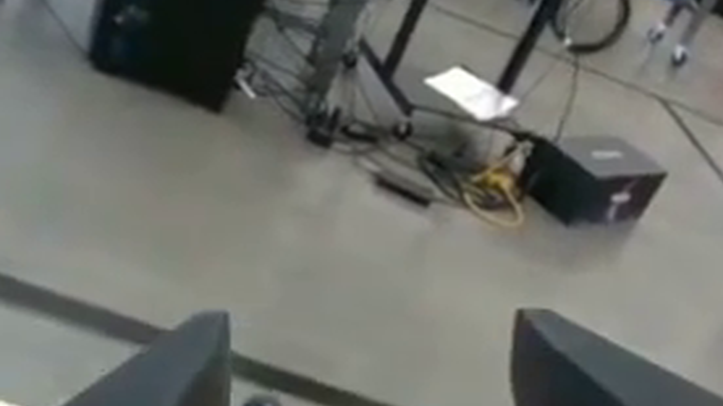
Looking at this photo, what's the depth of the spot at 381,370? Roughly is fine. 76 inches
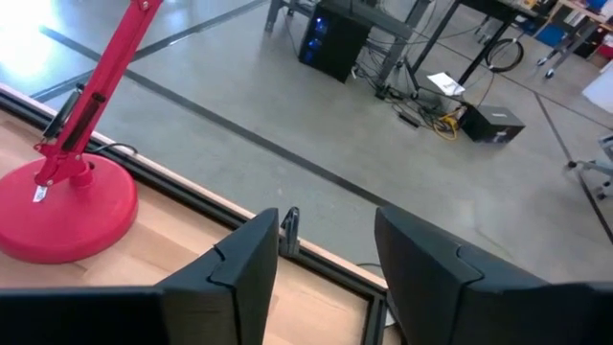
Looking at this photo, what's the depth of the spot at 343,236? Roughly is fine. 62 inches
